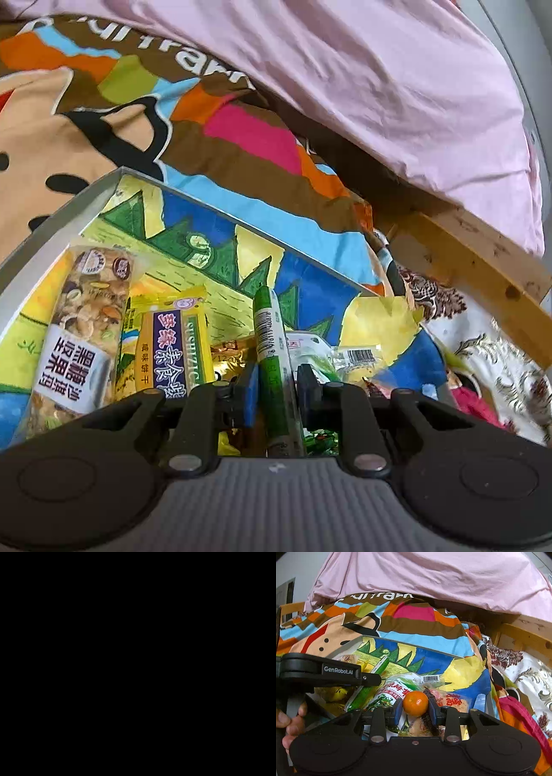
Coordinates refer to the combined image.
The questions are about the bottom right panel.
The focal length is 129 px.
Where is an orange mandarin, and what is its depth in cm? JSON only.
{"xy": [416, 703], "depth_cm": 12.9}
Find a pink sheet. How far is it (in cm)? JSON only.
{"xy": [431, 578], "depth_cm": 45.6}
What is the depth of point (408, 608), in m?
0.440
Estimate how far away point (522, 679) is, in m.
0.221
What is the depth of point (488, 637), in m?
0.467
